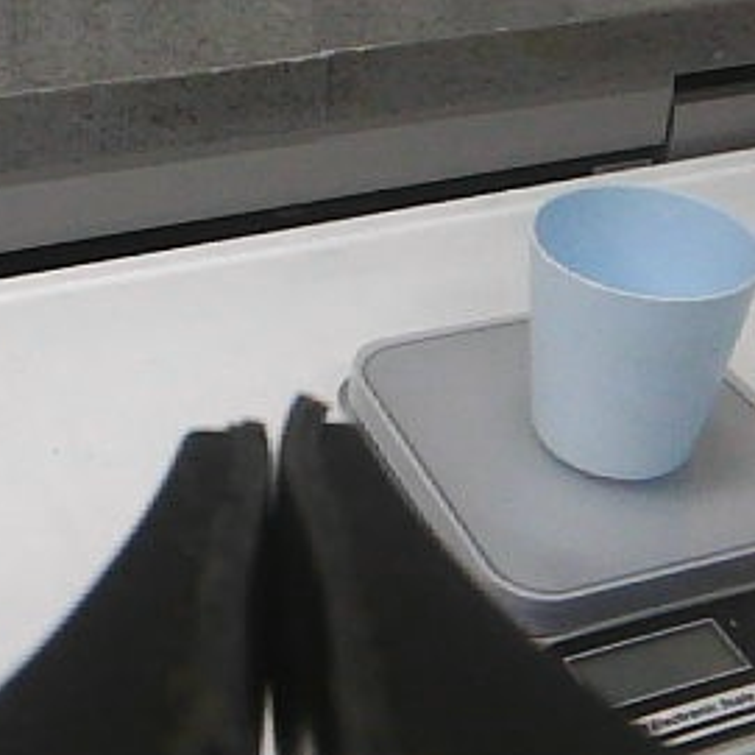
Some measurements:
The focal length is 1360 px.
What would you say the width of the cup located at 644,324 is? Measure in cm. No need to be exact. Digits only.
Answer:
7
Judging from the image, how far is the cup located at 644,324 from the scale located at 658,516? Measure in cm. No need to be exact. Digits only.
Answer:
8
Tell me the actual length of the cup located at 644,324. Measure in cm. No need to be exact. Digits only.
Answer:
10
